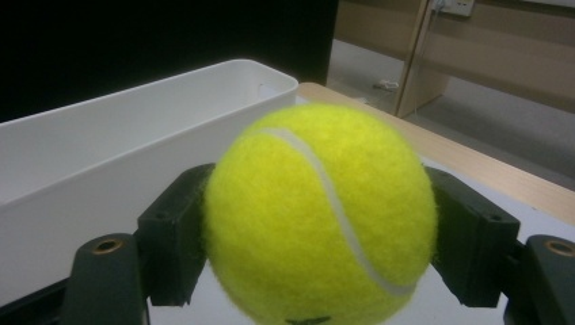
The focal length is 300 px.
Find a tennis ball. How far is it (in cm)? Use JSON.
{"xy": [320, 222], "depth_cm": 6.6}
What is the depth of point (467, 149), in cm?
40.3
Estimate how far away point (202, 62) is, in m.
1.147
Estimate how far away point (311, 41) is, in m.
1.272
